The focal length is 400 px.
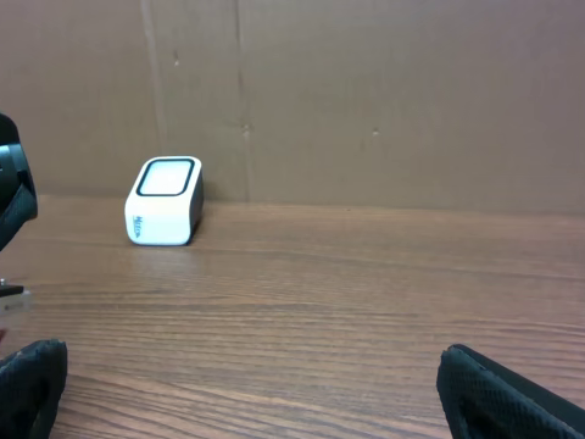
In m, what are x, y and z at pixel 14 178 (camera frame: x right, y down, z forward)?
(-0.153, -0.022, 0.201)

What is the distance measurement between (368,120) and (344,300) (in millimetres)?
280

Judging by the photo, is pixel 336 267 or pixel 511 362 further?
pixel 336 267

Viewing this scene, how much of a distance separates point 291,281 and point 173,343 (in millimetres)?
150

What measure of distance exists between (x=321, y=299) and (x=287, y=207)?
0.24 meters

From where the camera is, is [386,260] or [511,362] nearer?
[511,362]

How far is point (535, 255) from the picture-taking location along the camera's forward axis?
502 millimetres

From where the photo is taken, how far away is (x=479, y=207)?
2.003 ft

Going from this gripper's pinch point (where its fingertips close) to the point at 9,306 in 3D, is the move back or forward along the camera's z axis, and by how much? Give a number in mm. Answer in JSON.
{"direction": "forward", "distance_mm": 176}

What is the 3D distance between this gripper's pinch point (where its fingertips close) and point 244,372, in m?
0.25

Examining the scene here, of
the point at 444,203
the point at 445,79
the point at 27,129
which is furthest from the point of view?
the point at 27,129

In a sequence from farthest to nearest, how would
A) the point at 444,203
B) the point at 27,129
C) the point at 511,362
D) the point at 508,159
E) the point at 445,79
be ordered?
the point at 27,129, the point at 444,203, the point at 508,159, the point at 445,79, the point at 511,362

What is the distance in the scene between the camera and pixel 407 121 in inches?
22.46

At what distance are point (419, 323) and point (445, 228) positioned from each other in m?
0.22

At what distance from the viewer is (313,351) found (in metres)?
0.35

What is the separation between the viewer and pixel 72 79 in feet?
2.00

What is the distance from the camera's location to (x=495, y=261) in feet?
1.60

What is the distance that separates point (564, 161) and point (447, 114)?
0.17 m

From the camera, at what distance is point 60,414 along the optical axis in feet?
0.94

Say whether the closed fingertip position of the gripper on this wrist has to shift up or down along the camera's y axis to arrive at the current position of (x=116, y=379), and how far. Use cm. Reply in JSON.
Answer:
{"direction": "down", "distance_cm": 10.0}

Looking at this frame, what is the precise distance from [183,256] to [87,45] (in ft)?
1.23

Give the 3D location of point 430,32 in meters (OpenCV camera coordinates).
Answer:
(0.174, -0.238, 0.519)

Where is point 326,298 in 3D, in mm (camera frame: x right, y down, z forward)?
(34, 83, 423)

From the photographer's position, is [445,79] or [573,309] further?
[445,79]

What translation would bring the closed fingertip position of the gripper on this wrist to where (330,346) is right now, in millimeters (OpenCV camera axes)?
(44, 79, 263)

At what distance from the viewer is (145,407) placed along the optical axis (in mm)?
294

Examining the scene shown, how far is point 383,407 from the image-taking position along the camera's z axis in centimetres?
30.1
